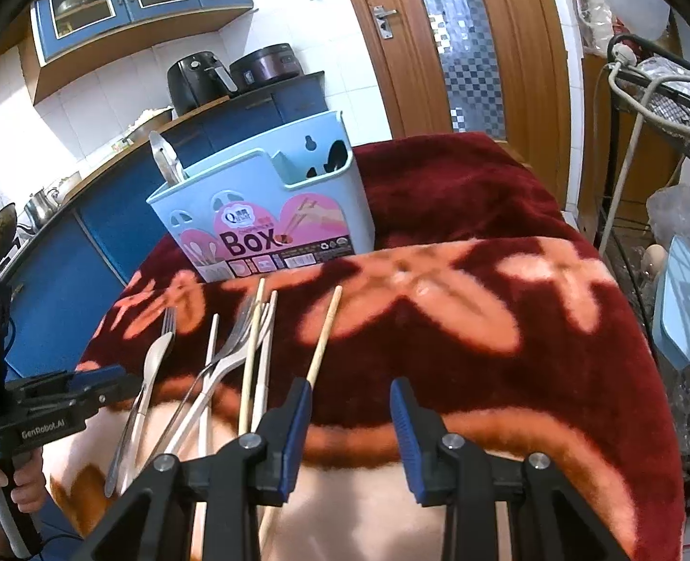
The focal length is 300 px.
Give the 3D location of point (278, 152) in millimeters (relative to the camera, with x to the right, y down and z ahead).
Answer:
(-60, -116, 244)

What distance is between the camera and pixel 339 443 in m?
0.13

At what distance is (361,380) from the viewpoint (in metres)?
0.15

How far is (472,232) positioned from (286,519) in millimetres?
254

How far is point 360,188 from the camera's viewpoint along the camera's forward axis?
0.24 metres

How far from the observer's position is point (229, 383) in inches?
6.92

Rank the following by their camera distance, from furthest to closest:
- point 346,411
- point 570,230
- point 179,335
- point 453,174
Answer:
point 453,174 → point 179,335 → point 570,230 → point 346,411

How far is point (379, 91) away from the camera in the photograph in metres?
1.19

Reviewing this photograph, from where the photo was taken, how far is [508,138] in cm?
107.5

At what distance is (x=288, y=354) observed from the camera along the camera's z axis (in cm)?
18.1

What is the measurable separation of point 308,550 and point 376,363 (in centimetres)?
10.5

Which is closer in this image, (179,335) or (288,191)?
(288,191)

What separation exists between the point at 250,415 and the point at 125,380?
0.12 metres

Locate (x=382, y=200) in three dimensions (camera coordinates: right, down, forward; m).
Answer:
(0.039, -0.085, 0.303)

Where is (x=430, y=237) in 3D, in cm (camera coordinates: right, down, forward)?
(7.7, -4.0, 25.8)

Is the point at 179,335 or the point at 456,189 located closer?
the point at 179,335

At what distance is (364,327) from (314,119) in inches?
6.91

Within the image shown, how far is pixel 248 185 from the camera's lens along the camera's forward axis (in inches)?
8.07

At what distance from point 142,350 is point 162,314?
4.5cm

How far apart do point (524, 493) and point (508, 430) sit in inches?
2.39

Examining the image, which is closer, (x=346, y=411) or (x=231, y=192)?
(x=346, y=411)

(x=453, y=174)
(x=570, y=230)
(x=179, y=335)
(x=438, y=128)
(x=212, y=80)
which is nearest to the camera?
(x=570, y=230)

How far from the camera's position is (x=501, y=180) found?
0.26m
